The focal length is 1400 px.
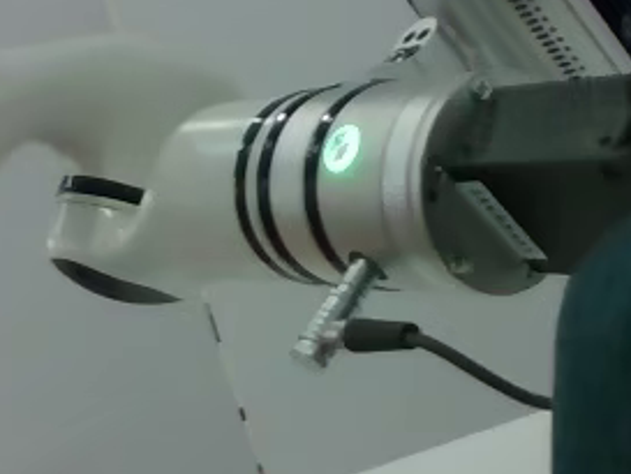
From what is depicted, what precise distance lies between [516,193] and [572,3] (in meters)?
0.090

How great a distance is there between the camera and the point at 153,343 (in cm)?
148.0

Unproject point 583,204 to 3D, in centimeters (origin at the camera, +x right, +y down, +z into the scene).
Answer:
(6.1, -0.7, 32.0)

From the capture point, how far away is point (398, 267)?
0.369 meters

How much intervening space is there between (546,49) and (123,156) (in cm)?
14.9

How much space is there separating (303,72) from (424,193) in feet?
3.447

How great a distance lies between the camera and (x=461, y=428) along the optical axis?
150.2cm

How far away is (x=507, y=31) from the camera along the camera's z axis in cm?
41.4

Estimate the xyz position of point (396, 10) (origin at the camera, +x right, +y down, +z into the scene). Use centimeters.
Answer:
(7.8, -21.8, 136.6)

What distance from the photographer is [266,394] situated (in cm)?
150.0

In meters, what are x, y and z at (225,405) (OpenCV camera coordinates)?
(-0.097, 0.182, 1.497)

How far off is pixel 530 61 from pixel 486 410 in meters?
1.112

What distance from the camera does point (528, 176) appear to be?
32.7 centimetres

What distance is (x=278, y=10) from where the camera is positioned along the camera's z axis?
1381mm

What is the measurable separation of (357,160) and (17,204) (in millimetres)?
1111

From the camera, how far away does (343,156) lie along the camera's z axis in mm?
376

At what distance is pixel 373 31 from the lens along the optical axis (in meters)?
1.372
